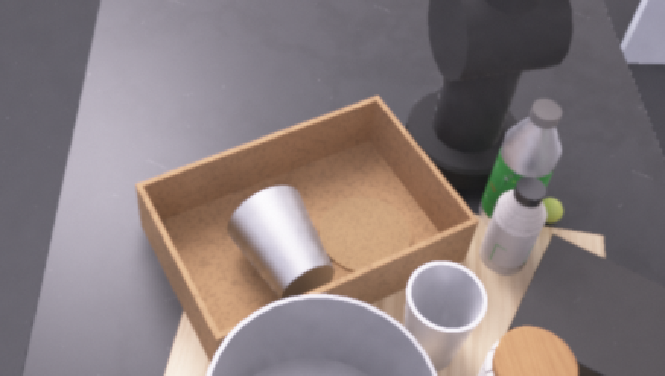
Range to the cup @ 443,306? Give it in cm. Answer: 87.2
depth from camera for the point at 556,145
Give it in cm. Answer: 88.6
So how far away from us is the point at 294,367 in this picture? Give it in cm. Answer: 85.7
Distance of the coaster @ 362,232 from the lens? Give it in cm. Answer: 96.1
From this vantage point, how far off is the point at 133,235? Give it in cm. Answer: 93.9
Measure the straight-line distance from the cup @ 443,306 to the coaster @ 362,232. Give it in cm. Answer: 13.7
